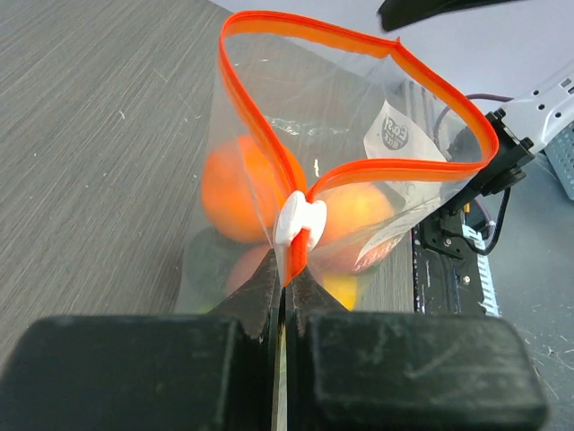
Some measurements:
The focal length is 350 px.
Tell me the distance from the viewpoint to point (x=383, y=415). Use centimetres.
About 2.9 centimetres

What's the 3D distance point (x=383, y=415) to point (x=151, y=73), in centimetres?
About 50.8 centimetres

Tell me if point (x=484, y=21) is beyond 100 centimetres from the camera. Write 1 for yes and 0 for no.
0

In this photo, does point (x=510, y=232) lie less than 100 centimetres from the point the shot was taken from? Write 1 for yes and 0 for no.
1

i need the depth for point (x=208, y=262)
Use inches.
About 13.4 inches

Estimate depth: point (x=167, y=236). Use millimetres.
About 345 millimetres

